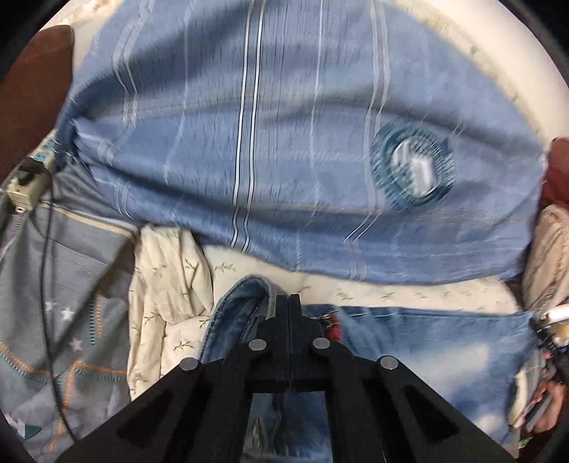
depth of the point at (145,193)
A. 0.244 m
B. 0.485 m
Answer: A.
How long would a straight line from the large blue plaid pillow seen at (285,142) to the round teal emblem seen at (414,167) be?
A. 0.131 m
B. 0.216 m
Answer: B.
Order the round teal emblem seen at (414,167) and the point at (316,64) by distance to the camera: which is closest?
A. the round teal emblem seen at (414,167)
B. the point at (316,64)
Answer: B.
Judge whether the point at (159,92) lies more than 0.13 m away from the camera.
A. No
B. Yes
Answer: B.
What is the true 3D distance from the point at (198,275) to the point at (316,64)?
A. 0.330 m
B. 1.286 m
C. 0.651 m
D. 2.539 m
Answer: A.
